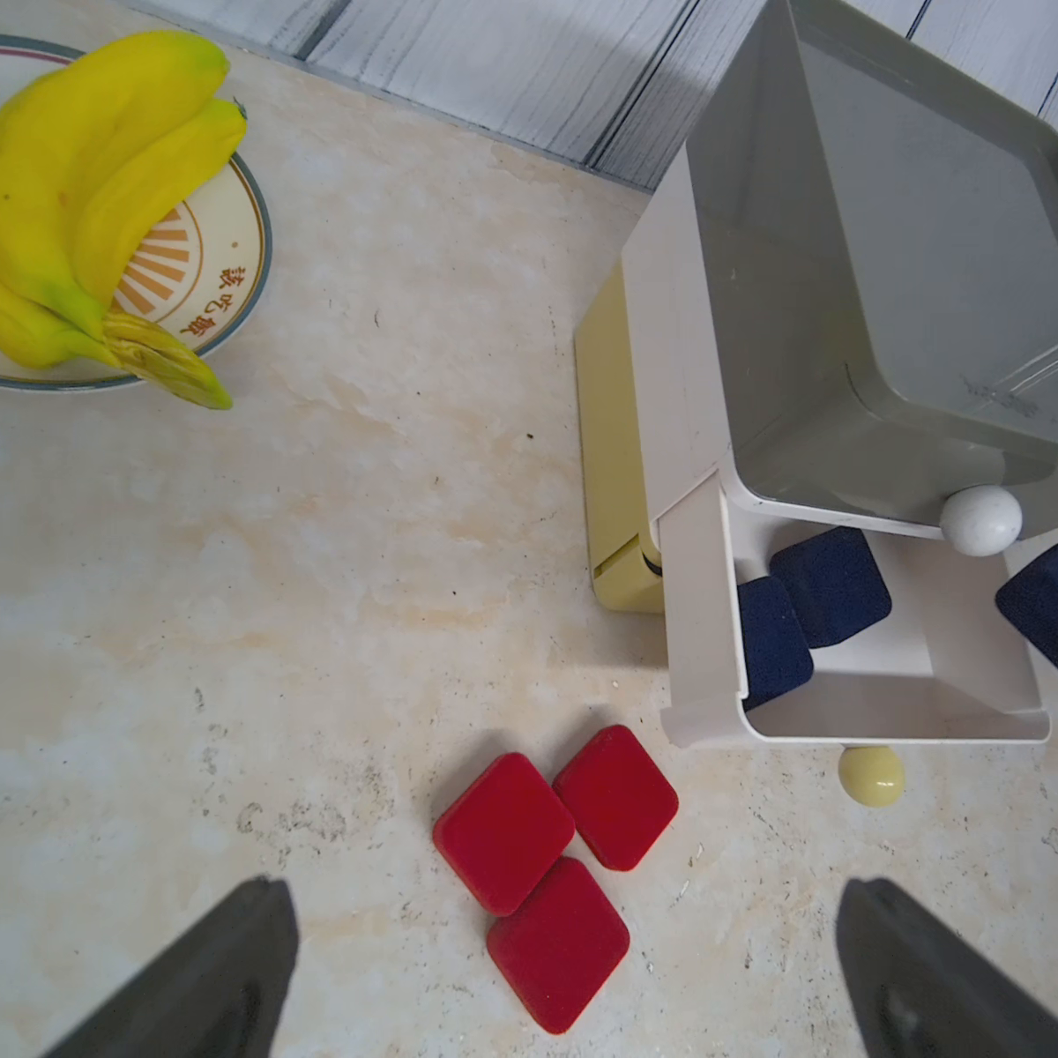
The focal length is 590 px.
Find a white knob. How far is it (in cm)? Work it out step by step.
Location: (983, 512)
Opposite edges: (981, 486), (981, 555)
Apparent size = 555 − 486 = 69 px
True size ≈ 2.7 cm
Distance from the camera = focal length × true size ÷ apparent size = 590 × 2.7 ÷ 69 = 23.1 cm
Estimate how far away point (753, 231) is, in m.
0.25
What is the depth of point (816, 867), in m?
0.37
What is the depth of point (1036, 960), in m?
0.42
